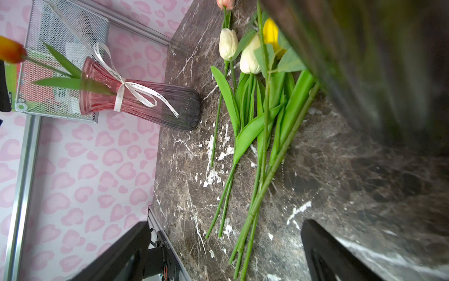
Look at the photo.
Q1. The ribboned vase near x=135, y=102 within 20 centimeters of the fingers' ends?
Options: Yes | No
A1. No

